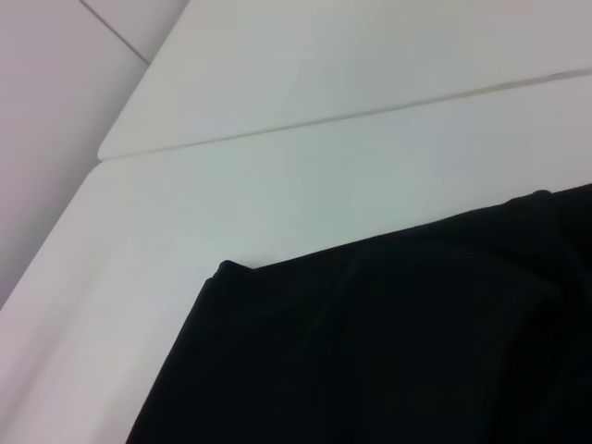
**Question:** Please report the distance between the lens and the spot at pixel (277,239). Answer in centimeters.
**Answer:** ~40.1 centimeters

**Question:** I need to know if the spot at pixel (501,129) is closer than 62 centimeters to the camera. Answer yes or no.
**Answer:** yes

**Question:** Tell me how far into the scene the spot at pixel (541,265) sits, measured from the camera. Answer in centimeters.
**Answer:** ~26.2 centimeters

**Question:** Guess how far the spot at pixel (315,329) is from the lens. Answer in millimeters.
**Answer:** ~320 millimeters

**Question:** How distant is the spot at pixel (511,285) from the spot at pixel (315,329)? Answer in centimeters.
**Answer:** ~11.0 centimeters

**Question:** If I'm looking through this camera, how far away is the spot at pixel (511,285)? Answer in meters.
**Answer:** ~0.266 meters

